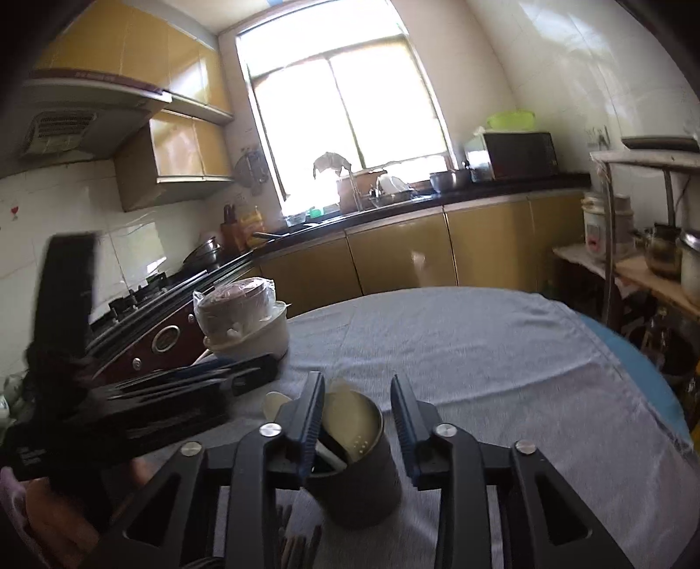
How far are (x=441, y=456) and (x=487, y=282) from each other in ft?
3.990

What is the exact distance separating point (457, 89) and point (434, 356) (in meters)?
1.789

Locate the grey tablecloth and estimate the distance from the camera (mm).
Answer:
(503,372), 296 mm

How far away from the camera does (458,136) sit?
135.3 centimetres

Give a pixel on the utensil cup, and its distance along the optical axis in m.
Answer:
[357, 464], 0.141 m

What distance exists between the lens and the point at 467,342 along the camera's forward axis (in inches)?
15.04

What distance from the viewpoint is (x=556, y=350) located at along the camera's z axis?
28.8 centimetres

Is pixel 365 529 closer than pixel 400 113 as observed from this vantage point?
Yes

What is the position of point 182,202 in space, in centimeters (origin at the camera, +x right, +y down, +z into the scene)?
(-112.0, -69.2, 139.3)

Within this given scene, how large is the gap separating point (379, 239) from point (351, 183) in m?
0.610

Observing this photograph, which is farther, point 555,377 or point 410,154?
point 410,154

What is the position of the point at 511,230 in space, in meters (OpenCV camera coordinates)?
(0.694, -0.346, 1.011)

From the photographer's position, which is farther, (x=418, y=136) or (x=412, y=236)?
(x=418, y=136)

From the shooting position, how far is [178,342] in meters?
0.623

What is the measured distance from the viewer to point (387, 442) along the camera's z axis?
0.168 metres

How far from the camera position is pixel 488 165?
109.5 centimetres

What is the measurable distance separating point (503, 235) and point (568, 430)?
1049 mm

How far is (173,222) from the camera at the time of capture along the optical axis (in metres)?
1.302

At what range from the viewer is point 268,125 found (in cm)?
146.1
